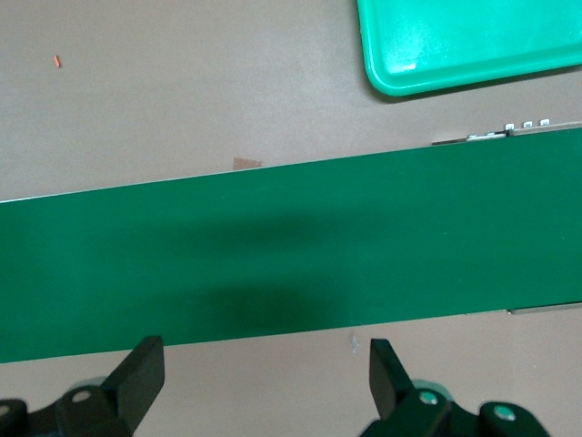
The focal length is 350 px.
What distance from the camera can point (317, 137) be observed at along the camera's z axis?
1.158ft

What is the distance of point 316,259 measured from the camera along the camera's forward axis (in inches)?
11.88

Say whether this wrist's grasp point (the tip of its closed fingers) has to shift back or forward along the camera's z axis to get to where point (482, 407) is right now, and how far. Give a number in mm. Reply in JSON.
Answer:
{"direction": "back", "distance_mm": 64}

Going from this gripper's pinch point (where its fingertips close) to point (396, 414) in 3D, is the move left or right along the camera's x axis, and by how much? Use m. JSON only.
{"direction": "right", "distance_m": 0.040}

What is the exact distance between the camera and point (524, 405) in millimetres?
404

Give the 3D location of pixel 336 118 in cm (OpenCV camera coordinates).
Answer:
(4.3, -10.0, 34.9)

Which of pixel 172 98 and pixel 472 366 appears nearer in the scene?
pixel 172 98

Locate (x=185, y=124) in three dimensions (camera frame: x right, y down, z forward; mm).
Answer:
(-108, -96, 354)

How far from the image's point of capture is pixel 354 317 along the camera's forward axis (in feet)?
1.017

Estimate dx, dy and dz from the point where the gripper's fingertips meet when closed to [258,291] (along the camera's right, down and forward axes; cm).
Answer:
(-1.9, 0.3, 14.4)

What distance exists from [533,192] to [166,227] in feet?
1.013

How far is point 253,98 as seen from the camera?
34.8 cm

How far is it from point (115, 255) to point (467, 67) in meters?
0.364

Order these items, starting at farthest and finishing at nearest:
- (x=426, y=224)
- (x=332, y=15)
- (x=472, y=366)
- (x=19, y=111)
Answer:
(x=472, y=366)
(x=19, y=111)
(x=332, y=15)
(x=426, y=224)

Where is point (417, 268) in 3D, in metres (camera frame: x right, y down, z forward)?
(0.107, 0.041, 0.302)

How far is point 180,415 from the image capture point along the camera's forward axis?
0.416 m

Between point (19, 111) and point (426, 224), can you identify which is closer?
point (426, 224)

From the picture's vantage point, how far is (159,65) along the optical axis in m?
0.344

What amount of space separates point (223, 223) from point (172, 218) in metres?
0.044

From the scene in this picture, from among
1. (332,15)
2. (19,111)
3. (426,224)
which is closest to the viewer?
(426,224)

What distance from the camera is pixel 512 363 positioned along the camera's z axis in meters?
0.394

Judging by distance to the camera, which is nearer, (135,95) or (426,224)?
(426,224)

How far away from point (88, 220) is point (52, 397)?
263 millimetres

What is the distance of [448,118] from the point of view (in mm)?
346

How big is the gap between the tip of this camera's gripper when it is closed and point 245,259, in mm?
145

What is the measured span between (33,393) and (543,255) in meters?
0.563

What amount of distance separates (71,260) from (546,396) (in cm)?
52.1
